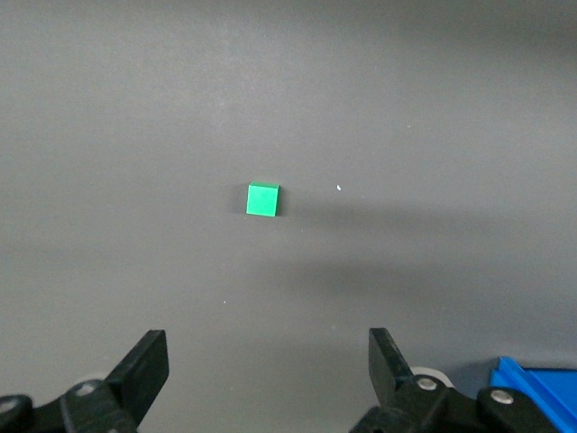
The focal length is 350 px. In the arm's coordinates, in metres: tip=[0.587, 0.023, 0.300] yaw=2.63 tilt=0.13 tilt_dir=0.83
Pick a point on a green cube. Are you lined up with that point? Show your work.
Green cube: pixel (263, 194)
Where the gripper would land: (290, 218)
Offset right in the picture ~ -0.031 m
Offset up in the picture ~ 0.037 m
Picture right, in the arm's axes = (cos(yaw), sin(yaw)) = (cos(2.63), sin(2.63)) = (-0.872, 0.490)
Picture up, in the arm's axes = (-sin(yaw), cos(yaw)) = (-0.490, -0.872)
Move = offset right * picture right + offset up * picture up = -0.031 * (-0.872, 0.490) + 0.037 * (-0.490, -0.872) = (0.009, -0.047) m
New position = tip + move = (0.587, 0.023) + (0.009, -0.047) = (0.596, -0.024) m
Distance to move = sqrt(0.009**2 + (-0.047)**2) = 0.048 m
Lined up (within 0.02 m)? 0.048 >= 0.02, so no
